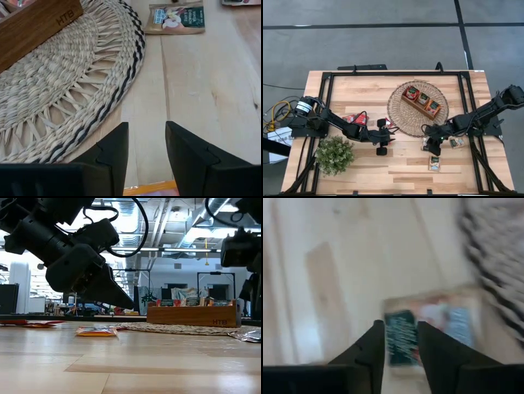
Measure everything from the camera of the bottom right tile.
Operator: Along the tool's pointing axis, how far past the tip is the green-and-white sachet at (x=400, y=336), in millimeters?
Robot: 28 mm
